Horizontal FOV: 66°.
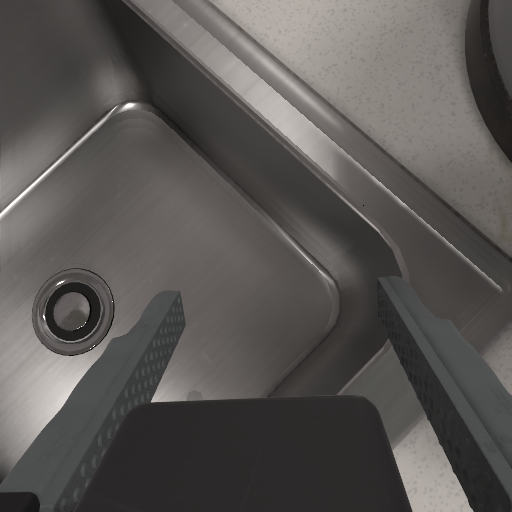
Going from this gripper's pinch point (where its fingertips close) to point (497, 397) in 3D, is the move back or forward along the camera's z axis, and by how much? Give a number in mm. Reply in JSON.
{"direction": "back", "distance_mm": 78}

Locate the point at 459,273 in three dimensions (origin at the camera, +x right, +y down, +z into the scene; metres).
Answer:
(0.113, 0.010, 0.220)

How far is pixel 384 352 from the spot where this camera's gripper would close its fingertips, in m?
0.09

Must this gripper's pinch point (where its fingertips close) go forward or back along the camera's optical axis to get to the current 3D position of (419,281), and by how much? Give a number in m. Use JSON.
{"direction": "forward", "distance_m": 0.055}

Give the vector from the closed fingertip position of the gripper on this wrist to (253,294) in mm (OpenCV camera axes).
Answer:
(-12, 20, 236)

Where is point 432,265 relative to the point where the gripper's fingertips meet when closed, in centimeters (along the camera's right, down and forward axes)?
(9.0, -1.4, 5.5)

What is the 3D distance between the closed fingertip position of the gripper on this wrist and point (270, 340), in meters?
0.23

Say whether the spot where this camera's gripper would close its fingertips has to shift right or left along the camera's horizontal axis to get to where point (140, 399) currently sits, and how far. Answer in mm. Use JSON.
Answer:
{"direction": "left", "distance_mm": 43}

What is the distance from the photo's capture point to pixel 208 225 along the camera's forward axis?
420 mm

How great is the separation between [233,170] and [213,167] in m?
0.04

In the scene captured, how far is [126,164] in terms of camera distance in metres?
0.44

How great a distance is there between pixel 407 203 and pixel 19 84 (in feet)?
1.15

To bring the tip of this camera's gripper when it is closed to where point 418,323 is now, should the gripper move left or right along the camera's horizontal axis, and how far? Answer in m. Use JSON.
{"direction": "right", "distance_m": 0.041}

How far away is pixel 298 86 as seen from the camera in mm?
247

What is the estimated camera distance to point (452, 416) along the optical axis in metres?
0.09

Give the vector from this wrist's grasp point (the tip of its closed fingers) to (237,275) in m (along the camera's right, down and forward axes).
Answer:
(-0.028, 0.001, 0.240)

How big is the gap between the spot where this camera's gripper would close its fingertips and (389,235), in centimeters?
9.6

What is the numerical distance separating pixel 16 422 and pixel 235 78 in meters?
0.40

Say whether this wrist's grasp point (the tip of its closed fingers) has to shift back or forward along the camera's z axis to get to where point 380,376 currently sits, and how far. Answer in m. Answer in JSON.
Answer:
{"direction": "forward", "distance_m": 0.048}

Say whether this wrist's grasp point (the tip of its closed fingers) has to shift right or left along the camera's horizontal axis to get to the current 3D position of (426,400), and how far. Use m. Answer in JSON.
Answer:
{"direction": "right", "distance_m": 0.037}
